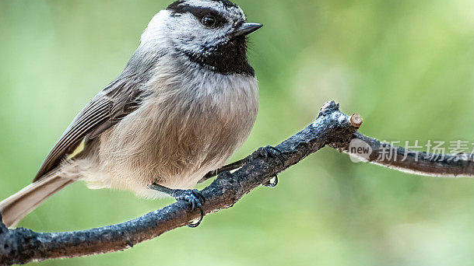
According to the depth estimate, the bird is 29.3 centimetres from the camera.
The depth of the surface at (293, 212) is 29.5 centimetres.
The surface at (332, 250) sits 28.9 centimetres from the camera.
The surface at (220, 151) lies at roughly 29.3 centimetres from the camera.
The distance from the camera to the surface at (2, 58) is 31.1 centimetres.
